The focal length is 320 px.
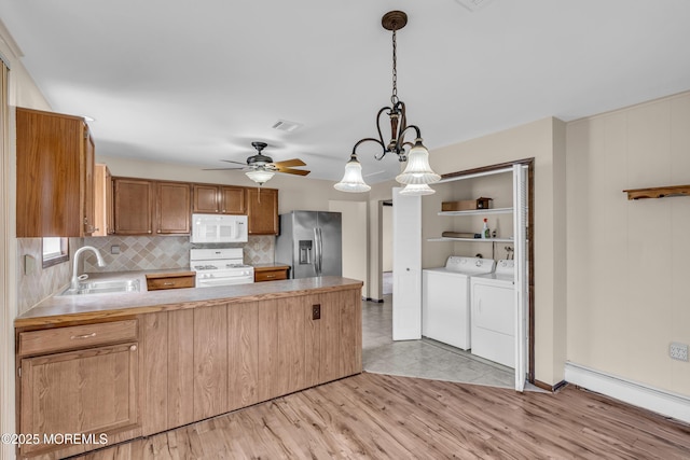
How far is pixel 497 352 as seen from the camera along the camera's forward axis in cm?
349

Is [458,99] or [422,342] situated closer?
[458,99]

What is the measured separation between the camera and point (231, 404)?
2549 mm

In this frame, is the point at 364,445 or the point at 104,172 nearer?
the point at 364,445

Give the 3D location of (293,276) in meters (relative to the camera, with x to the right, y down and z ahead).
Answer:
(-0.82, 0.75, 5.19)

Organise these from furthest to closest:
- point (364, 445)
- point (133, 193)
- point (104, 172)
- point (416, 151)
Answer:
1. point (133, 193)
2. point (104, 172)
3. point (364, 445)
4. point (416, 151)

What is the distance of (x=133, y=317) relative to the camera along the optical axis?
2.21 m

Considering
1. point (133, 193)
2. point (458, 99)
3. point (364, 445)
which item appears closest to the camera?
point (364, 445)

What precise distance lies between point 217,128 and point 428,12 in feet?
8.03

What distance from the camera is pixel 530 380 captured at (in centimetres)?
307

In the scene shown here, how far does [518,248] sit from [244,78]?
8.78ft

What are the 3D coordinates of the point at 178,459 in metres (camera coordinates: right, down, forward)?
(-1.05, 1.45, 2.03)

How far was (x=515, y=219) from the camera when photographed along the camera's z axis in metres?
2.89

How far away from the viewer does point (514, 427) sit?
7.78 ft

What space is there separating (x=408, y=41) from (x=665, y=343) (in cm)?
302

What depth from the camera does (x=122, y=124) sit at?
3160mm

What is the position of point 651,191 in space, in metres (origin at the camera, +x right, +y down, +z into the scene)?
(2.39, -0.30, 2.52)

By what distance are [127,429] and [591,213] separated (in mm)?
4098

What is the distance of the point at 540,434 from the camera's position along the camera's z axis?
2.28 m

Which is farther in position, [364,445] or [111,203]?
[111,203]

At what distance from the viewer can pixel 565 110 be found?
2.80 meters

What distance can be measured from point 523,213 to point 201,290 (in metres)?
2.96

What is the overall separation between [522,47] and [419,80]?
64 centimetres
